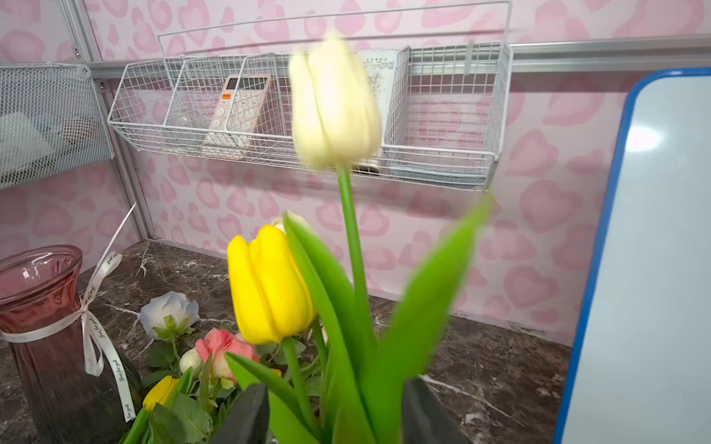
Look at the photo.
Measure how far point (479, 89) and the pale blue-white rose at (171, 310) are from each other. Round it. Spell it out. Fifty-five centimetres
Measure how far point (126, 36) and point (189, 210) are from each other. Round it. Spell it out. Thirty-six centimetres
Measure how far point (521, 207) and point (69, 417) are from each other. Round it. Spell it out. Sixty-three centimetres
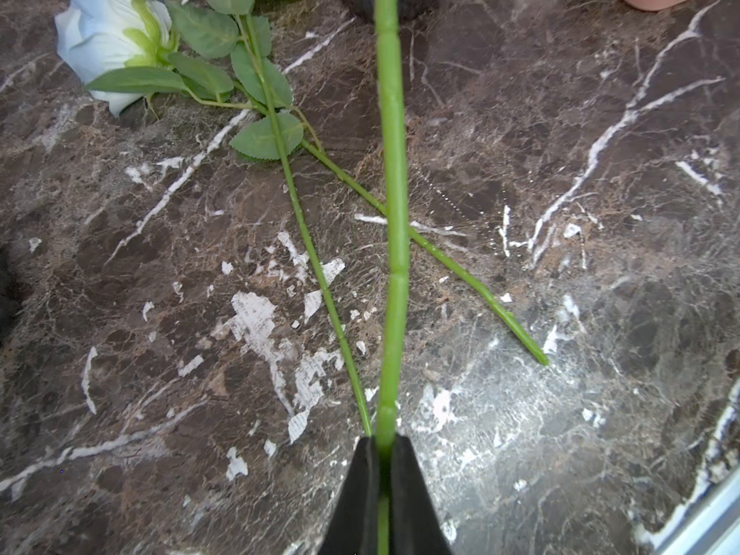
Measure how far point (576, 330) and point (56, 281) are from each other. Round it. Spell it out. Thirty-eight centimetres
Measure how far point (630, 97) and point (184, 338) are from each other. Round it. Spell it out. Thirty-nine centimetres
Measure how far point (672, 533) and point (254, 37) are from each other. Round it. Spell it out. Forty-five centimetres
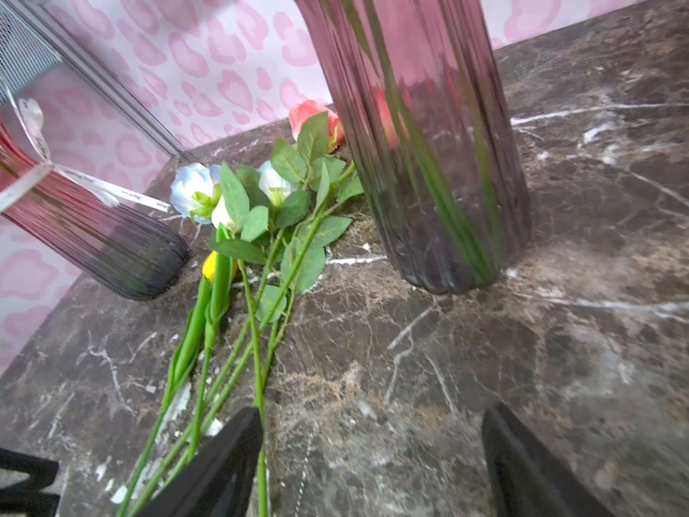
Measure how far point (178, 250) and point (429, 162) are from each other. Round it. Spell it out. Thirty-nine centimetres
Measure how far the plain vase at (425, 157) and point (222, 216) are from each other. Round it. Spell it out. Twenty-seven centimetres
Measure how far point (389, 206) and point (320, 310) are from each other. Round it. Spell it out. Thirteen centimetres
